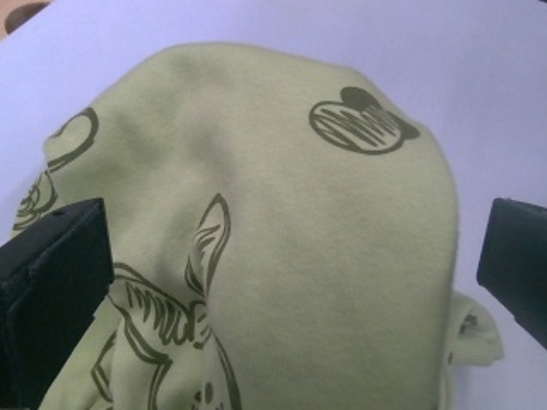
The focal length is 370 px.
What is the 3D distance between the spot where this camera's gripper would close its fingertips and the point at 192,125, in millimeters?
44

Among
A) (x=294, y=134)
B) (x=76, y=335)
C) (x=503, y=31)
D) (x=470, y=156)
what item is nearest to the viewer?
(x=76, y=335)

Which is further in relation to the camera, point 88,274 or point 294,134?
point 294,134

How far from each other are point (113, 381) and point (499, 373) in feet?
0.60

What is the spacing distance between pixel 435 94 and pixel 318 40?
9.6cm

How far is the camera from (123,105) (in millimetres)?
131

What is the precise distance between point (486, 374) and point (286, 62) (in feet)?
0.59

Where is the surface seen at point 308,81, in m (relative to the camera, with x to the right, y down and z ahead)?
(0.010, -0.036, 0.107)

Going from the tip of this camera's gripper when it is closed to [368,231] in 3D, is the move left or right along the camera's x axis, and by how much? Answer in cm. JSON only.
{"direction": "right", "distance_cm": 1.8}

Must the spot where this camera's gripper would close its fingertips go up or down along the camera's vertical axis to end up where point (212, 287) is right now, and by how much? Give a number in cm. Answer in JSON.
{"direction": "down", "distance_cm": 2.1}

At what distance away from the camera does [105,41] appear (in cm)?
25.6

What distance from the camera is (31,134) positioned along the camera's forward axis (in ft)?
0.70

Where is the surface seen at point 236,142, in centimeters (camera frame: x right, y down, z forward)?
(-1.1, -1.8, 10.6)

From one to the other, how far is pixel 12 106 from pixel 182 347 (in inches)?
7.70

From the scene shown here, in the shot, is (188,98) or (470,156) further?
(470,156)

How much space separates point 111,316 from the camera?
0.16 meters

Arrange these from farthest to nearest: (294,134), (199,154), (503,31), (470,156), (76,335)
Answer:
(503,31) > (470,156) > (199,154) > (294,134) > (76,335)

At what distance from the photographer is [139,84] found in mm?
132

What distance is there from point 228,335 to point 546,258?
2.84 inches

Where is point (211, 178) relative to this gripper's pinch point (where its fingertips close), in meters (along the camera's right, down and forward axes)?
(-0.024, -0.010, 0.003)

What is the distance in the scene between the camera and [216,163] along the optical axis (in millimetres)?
112

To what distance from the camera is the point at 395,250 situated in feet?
0.28

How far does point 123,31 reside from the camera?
0.864 ft

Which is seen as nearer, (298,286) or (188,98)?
(298,286)

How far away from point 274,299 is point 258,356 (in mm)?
13

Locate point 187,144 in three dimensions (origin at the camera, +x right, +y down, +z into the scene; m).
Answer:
(-0.030, -0.021, 0.126)

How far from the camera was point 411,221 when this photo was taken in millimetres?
88
